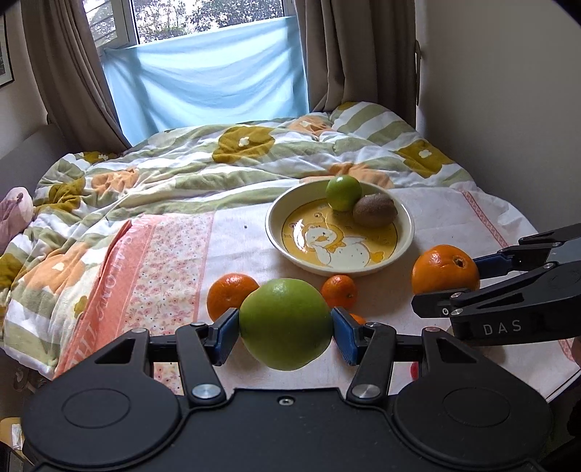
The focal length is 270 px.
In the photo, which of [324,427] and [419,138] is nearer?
[324,427]

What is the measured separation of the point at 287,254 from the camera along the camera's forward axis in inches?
12.24

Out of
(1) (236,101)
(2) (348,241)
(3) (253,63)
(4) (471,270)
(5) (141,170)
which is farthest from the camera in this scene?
(1) (236,101)

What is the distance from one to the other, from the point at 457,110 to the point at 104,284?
1.388 meters

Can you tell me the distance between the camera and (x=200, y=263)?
14.42 inches

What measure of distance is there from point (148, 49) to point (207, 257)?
59.46 inches

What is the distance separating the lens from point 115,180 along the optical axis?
3.077 ft

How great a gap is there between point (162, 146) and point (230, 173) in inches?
22.62

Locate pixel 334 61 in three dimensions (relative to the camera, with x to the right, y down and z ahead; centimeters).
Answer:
(22.5, -88.5, 101.6)

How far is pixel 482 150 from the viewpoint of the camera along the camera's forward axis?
0.847 meters

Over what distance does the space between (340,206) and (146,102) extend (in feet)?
5.040

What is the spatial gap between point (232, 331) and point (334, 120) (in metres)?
1.295

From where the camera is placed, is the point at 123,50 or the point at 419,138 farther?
the point at 123,50

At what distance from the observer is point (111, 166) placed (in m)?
1.054

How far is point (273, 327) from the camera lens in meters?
0.124

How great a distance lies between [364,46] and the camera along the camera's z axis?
0.982m

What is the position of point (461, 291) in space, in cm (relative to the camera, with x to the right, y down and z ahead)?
(10.7, 2.4, 14.0)

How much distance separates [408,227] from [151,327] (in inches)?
13.90

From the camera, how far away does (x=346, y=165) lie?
0.855 m

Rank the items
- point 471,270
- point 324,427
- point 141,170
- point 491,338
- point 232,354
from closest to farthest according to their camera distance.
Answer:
point 324,427 < point 491,338 < point 471,270 < point 232,354 < point 141,170

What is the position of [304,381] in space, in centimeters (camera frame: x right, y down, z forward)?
(1.7, 12.4, 23.8)

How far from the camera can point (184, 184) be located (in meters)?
0.859

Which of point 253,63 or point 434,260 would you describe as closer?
point 434,260
